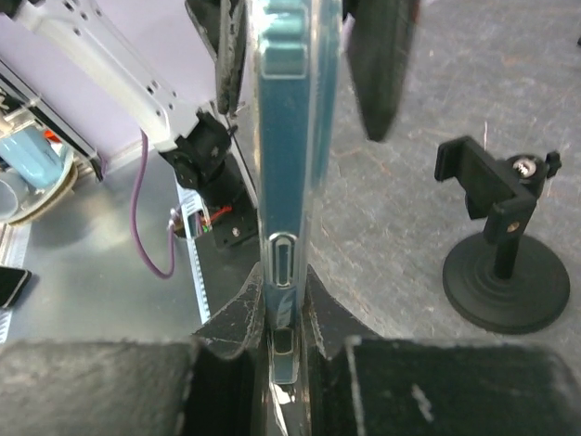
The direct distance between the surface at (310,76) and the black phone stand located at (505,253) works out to 0.337 m.
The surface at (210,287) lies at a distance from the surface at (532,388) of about 0.490 m.
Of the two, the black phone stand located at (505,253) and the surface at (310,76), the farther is the black phone stand located at (505,253).
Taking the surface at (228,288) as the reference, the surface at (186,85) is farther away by 0.275 m.
